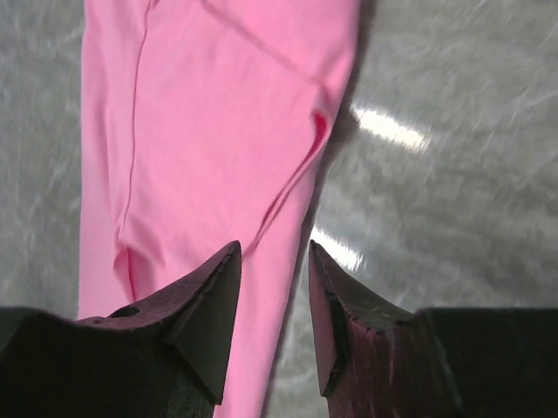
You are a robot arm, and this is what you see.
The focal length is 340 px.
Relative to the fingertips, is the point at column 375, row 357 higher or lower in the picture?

Lower

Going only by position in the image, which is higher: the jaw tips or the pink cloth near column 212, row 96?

The pink cloth near column 212, row 96

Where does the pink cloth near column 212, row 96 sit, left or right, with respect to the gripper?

Left

